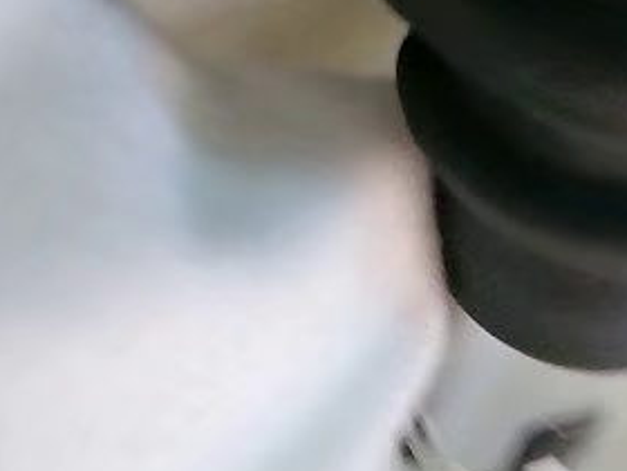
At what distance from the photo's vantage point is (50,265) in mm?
70

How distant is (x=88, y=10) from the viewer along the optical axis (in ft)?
0.231

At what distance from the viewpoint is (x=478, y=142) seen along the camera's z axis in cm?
6.6

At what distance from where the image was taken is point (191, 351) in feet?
0.256

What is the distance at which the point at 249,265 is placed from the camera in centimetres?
7.9

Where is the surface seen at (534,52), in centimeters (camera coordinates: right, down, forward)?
(1.6, -1.3, 5.3)

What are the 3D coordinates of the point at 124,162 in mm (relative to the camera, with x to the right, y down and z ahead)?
(-20, -8, 72)

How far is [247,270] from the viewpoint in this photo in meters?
0.079

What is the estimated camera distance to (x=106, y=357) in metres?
0.073

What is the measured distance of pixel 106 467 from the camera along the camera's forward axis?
0.252 ft

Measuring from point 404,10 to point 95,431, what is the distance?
54 millimetres

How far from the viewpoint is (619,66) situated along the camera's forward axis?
50 millimetres

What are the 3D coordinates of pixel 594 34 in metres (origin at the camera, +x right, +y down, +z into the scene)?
(0.019, -0.014, 0.050)
